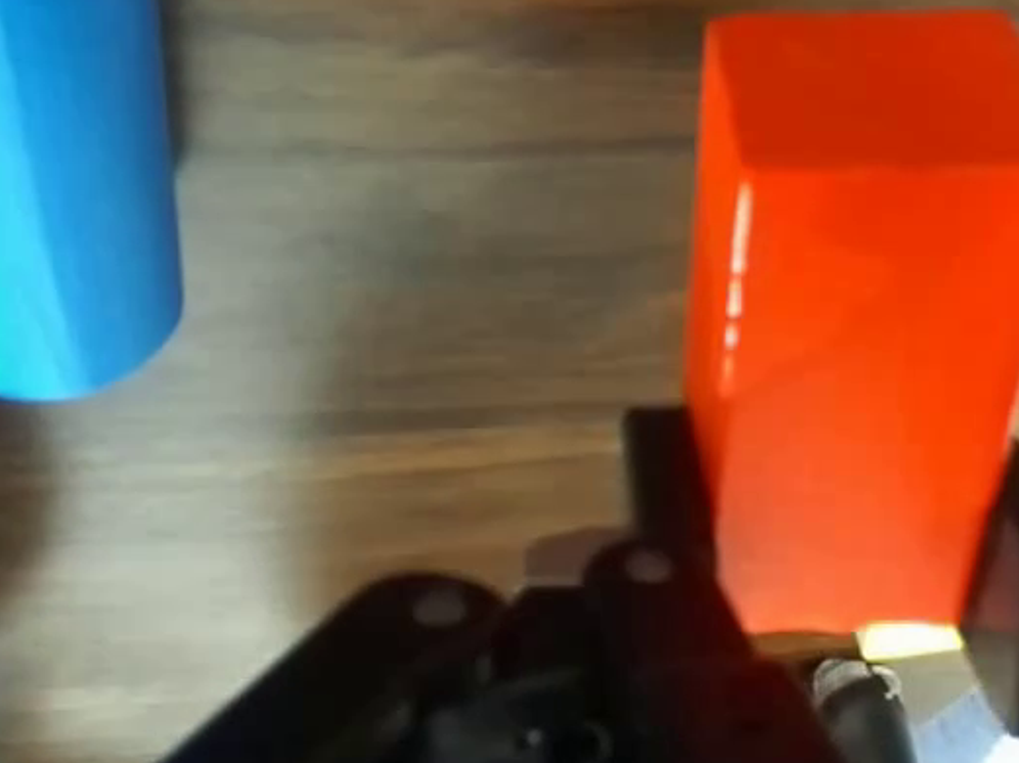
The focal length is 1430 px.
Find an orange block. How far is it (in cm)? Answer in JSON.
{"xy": [888, 182], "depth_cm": 11.7}
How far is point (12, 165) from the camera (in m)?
0.13
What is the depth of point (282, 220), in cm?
18.5
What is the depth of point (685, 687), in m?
0.10
